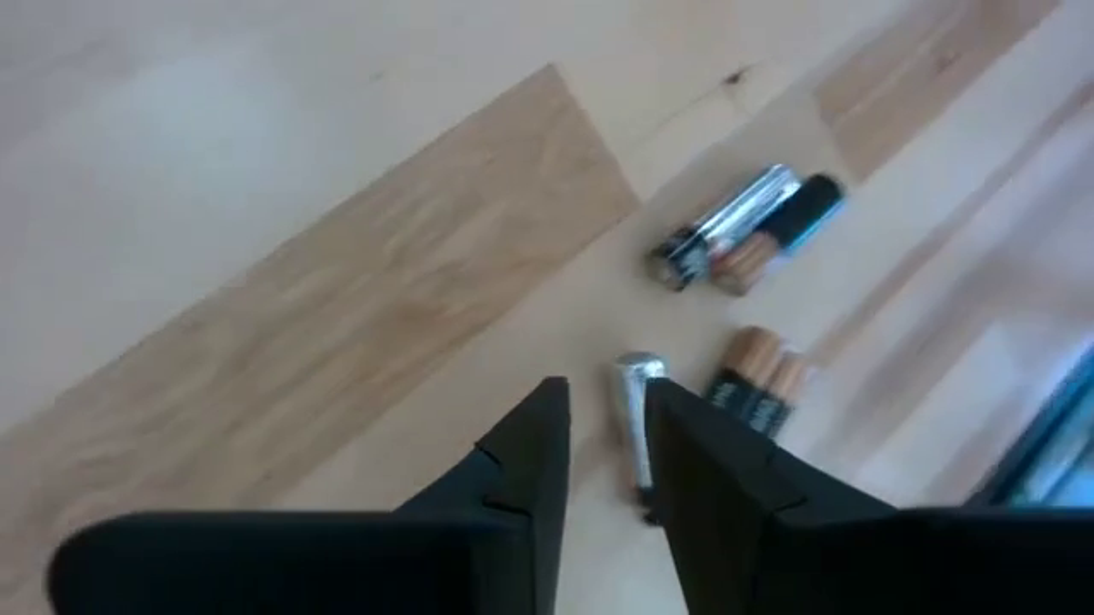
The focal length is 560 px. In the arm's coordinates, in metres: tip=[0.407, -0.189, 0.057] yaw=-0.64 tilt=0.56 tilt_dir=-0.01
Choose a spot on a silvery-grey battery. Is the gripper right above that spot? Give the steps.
Silvery-grey battery: at (677, 258)
Where the gripper would land: (514, 380)
Offset right in the image ≈ 0.041 m
Offset up in the image ≈ 0.033 m
Image right, in the arm's axes = (cos(yaw), sin(yaw)) = (cos(-0.64), sin(-0.64)) = (0.802, -0.597)
Image up, in the arm's axes = (-sin(yaw), cos(yaw)) = (0.597, 0.802)
Move = offset right × image right + offset up × image up = 0.041 × (0.802, -0.597) + 0.033 × (0.597, 0.802) = (0.053, 0.002) m
Target = tip + move = (0.407, -0.189) + (0.053, 0.002) = (0.460, -0.187) m
Distance to move = √(0.053² + 0.002²) = 0.053 m
Lined up (within 0.02 m)? 0.053 ≥ 0.02, so no
